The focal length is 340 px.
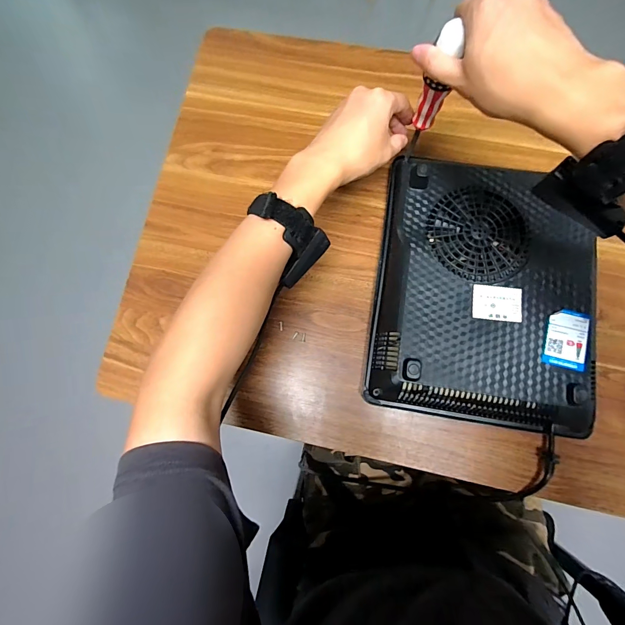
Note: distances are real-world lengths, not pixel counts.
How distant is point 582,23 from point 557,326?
7.013ft

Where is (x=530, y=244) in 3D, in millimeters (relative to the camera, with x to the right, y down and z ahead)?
(263, -82, 414)

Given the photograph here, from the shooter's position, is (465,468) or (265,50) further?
(265,50)

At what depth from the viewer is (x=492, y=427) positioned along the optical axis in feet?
1.402

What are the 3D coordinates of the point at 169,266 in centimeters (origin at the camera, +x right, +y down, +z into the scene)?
(-20.4, -6.6, 48.9)

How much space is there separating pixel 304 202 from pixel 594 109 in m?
0.211

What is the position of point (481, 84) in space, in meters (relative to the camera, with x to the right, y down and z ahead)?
(0.133, -0.179, 0.270)

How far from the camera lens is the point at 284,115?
52.4 cm

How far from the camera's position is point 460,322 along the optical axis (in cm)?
40.2

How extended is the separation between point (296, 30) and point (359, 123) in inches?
72.53

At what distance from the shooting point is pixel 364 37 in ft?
5.600

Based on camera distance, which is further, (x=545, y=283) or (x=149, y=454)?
(x=545, y=283)

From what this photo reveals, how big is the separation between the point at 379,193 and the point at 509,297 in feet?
0.726

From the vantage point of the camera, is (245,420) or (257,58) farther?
(257,58)

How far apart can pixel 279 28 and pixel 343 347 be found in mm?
1967

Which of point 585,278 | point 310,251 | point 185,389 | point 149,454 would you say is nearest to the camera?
point 149,454

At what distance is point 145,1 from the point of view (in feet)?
6.028

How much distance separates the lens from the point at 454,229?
1.395 ft

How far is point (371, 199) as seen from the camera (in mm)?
491

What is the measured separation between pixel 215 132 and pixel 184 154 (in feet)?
0.188

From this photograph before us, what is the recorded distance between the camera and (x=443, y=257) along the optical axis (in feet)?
1.388

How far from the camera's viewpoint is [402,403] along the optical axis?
0.424 metres

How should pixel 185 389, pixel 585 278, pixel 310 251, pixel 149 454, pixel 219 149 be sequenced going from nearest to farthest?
pixel 149 454 < pixel 185 389 < pixel 310 251 < pixel 585 278 < pixel 219 149
